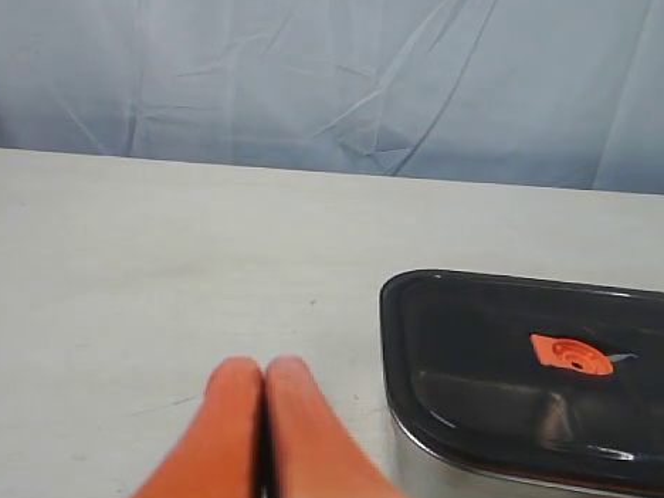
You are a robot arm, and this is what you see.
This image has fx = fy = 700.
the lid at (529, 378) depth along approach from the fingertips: 0.177 m
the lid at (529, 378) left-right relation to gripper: right
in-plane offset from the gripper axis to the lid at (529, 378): 0.124 m to the right and 0.107 m down
